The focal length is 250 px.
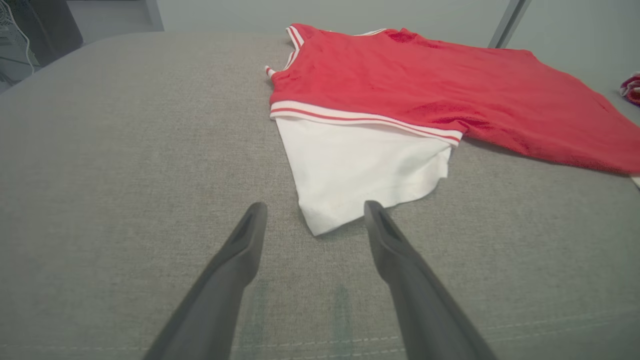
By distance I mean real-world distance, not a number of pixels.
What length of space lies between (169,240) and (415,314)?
0.458ft

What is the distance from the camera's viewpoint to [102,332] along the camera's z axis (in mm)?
117

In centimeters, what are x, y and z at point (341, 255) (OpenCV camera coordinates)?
(1.4, 3.8, 15.1)

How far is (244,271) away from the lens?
0.078 meters

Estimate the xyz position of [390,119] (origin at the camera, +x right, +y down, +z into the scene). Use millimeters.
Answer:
(61, -63, 211)

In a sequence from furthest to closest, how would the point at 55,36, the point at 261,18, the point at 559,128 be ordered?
the point at 55,36 → the point at 261,18 → the point at 559,128

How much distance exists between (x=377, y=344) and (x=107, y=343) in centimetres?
13.6

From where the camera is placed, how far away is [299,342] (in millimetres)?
126

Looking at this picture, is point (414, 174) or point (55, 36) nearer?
point (414, 174)

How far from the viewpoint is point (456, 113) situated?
0.715 feet

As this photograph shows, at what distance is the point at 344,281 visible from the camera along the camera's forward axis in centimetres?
14.3

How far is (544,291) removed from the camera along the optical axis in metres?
0.151

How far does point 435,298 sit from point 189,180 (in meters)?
0.163

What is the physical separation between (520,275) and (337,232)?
4.82 inches

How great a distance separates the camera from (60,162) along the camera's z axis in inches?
6.62

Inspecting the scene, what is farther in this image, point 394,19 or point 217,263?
point 394,19

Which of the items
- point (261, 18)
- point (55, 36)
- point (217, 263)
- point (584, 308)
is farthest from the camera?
point (55, 36)

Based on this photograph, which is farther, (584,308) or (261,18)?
(261,18)

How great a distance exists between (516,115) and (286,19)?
64.0 centimetres

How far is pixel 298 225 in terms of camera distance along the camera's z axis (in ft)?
0.517

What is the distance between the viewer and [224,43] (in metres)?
0.327

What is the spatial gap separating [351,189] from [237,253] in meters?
0.096

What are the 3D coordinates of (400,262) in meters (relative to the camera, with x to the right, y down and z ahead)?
(0.025, 0.021, 0.074)
